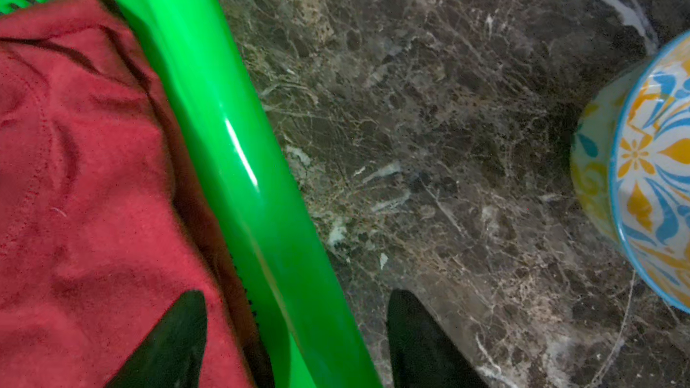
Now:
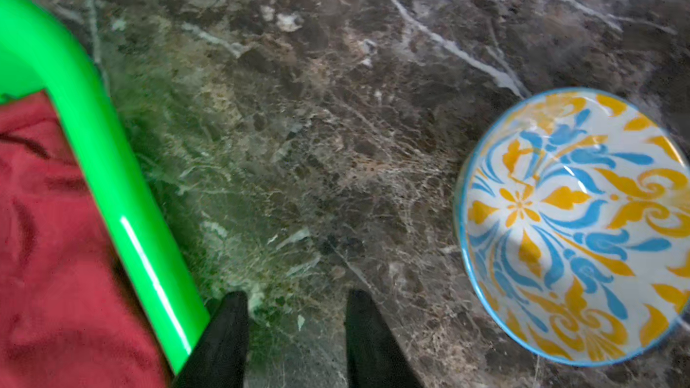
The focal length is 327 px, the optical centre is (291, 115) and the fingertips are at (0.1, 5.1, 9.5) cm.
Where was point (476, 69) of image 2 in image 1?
[601, 1]
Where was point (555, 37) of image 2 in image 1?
out of view
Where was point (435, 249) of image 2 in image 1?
[533, 196]
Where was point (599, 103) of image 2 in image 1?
out of view
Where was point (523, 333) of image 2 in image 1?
[659, 283]
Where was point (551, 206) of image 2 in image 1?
[669, 159]
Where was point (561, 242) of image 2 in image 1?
[675, 198]
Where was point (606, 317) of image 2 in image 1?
out of view
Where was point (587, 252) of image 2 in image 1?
out of view
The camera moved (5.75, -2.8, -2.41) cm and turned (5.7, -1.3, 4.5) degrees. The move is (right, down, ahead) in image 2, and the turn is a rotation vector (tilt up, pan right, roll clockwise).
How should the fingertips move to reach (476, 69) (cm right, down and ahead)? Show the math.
Same point in image 1: (601, 1)
Lens distortion: small
With the camera's turn undone = (601, 1) rotated by (-5.7, 1.3, -4.5) degrees = (596, 11)
Parallax in x = 596 - 476 = 120 px
Pixels from centre = 596 - 291 = 305 px
Depth = (focal length * move right - pixels from centre * move ahead) / parallax = (327 * 5.75 - 305 * (-2.41)) / 120 = (1880.25 - (-735.05)) / 120 = 2615.3 / 120 = 21.8 cm
Right of the camera ~ 12.3 cm
Down from the camera ~ -2.9 cm
From the fingertips = (right, down, depth) - fingertips = (12.3, -2.9, 21.8) - (0.1, 5.1, 9.5) = (12.2, -8.0, 12.3) cm
Between the fingers? no
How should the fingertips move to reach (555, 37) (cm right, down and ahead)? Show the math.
Same point in image 1: out of view, so can't triangulate
Depth by eye ~ 21.6 cm
Right of the camera ~ 17.4 cm
Down from the camera ~ -4.8 cm
From the fingertips = (right, down, depth) - fingertips = (17.4, -4.8, 21.6) - (0.1, 5.1, 9.5) = (17.3, -9.9, 12.1) cm
Between the fingers? no
